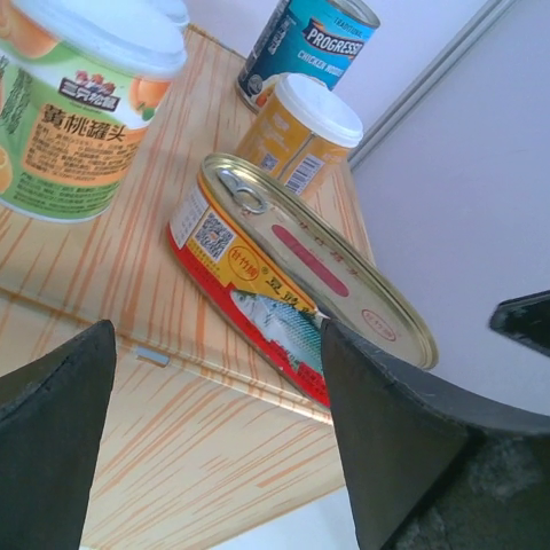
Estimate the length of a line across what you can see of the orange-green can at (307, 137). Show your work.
Real size: about 6.3 cm
Edge pixels: (263, 108), (343, 161)
Size in the image = sqrt((343 - 263)^2 + (161 - 108)^2) = 96 px
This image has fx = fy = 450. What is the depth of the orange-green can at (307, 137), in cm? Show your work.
Depth = focal length * real size / size in the image = 450 * 6.3 / 96 = 29.5 cm
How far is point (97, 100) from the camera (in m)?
0.165
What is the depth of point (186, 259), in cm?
21.8
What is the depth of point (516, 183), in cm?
73.6
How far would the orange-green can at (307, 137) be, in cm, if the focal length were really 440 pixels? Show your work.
Depth = focal length * real size / size in the image = 440 * 6.3 / 96 = 28.9 cm
